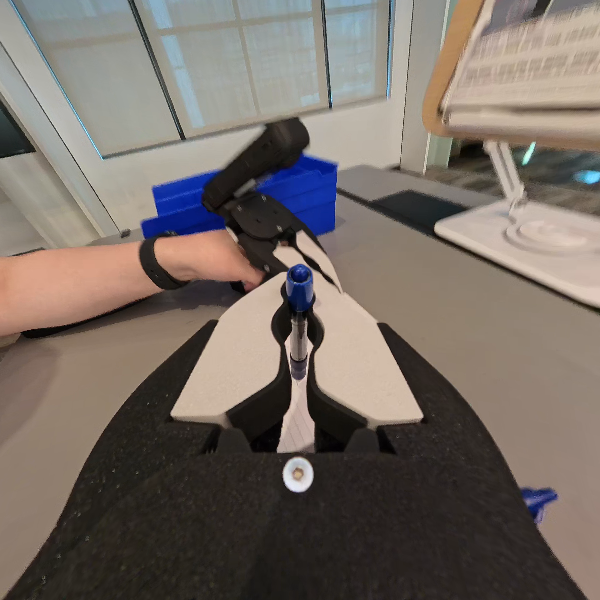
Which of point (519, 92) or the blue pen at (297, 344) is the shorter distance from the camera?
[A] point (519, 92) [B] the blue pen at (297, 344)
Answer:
B
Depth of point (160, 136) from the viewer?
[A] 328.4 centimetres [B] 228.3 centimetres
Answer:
B
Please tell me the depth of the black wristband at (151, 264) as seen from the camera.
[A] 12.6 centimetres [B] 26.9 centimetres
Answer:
B
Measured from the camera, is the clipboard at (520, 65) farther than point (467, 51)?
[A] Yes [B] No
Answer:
B
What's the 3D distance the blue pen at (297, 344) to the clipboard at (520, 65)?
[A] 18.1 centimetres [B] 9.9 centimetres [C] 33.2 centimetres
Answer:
C
